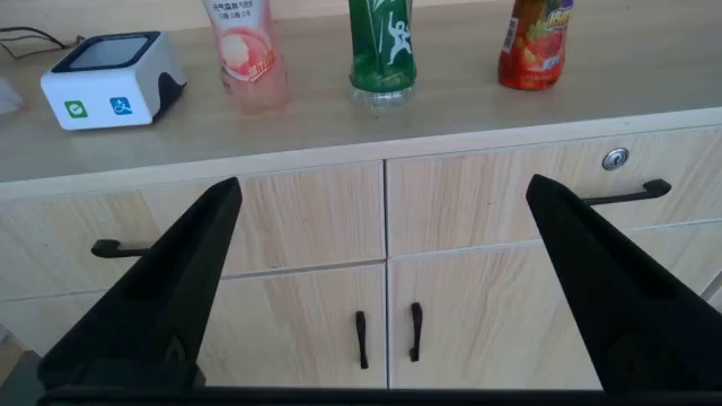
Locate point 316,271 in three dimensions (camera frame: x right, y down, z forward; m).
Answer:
(-0.051, 0.076, 0.432)

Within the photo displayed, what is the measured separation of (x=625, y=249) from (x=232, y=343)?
1.723 ft

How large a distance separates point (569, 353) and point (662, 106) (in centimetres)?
49.1

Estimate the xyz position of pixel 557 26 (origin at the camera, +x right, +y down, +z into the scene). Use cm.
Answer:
(18.6, -17.0, 34.4)

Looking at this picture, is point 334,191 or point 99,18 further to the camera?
point 99,18

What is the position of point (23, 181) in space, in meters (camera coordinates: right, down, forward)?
(-0.301, -0.023, 0.326)

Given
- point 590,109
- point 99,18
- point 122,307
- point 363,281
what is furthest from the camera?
point 99,18

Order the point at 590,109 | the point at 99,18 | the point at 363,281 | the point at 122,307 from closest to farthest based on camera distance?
the point at 122,307 → the point at 590,109 → the point at 363,281 → the point at 99,18

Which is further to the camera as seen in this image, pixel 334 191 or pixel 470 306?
pixel 470 306

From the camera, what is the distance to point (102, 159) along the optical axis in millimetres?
343

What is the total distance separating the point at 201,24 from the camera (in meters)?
0.692

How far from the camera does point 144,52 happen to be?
0.383 m

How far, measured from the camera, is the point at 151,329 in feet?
0.228

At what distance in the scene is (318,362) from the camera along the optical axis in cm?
57.9

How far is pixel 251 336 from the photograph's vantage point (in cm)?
50.9

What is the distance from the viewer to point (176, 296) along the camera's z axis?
7.8 cm

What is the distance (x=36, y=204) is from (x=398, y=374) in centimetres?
55.2

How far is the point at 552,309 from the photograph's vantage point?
0.564m

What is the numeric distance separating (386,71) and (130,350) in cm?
32.6

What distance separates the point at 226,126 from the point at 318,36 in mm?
291

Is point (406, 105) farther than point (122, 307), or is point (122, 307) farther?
point (406, 105)

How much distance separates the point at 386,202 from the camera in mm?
372

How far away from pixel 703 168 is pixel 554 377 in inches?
19.81
